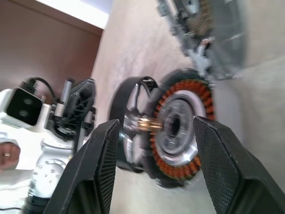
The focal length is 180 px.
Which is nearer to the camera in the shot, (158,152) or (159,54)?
(158,152)

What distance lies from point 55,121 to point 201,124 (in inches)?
7.56

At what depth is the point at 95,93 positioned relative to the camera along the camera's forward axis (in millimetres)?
198

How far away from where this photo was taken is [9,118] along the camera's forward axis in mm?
201

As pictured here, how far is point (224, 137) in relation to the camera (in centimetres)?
7.1

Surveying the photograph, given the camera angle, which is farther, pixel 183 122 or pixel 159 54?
pixel 159 54

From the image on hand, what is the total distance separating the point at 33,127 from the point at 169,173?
0.180m

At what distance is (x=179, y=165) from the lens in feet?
0.433

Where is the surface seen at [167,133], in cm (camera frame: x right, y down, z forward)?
(2.3, 2.3, 15.1)

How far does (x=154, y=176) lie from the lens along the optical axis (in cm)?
14.9

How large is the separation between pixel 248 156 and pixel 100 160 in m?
0.054

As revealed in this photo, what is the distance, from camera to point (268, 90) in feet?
0.363

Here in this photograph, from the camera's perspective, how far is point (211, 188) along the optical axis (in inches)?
3.09

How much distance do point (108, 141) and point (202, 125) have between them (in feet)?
0.161

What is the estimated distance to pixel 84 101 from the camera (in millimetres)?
198

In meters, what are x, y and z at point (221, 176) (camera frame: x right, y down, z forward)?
(0.032, 0.028, 0.069)

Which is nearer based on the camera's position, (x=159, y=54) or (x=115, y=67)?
(x=159, y=54)
